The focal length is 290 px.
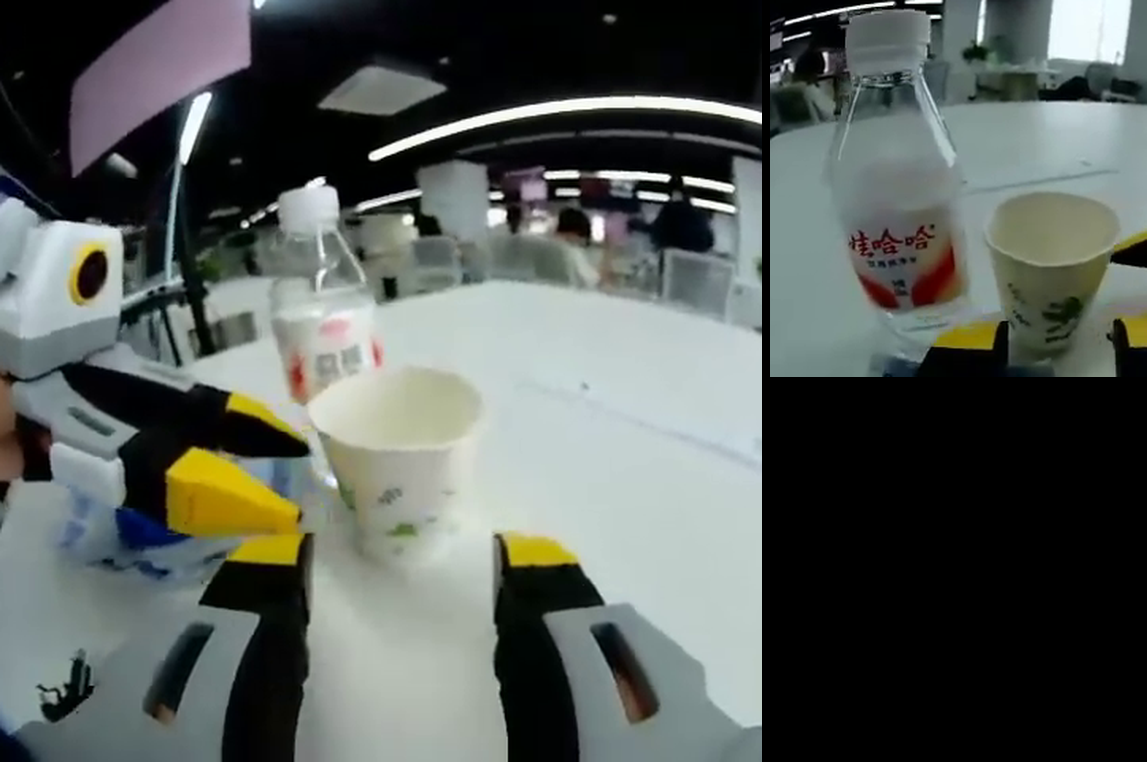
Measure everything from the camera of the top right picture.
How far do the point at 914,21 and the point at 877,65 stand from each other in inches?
0.76

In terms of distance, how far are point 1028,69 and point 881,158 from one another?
334.7 centimetres

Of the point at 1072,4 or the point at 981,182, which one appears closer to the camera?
the point at 981,182

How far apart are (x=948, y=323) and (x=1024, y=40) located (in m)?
5.30

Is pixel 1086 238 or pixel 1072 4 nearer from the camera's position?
pixel 1086 238

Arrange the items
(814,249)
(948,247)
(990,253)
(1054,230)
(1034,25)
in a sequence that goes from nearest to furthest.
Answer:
(948,247)
(990,253)
(1054,230)
(814,249)
(1034,25)

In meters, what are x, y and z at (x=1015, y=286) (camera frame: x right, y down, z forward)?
(0.025, 0.046, 0.130)

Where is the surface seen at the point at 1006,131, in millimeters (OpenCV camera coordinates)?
(99, -119, 595)

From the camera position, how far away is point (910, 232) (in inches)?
4.02

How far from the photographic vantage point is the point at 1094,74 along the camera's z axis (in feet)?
8.21

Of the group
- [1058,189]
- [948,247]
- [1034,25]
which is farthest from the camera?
[1034,25]

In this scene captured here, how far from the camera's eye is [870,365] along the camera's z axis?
0.14m

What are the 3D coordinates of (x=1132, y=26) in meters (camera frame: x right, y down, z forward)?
(1.714, -1.813, 2.360)

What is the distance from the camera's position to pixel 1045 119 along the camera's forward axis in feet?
2.28

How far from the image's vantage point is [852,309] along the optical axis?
19.9 centimetres

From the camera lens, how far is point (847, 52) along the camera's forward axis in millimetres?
90

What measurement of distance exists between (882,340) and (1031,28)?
202.57 inches

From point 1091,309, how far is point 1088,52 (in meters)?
3.80

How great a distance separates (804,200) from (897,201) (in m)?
0.34

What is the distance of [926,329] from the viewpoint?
12.5 centimetres

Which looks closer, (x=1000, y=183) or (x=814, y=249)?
(x=814, y=249)

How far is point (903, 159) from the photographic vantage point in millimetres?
98

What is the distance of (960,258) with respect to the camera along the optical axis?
4.66 inches
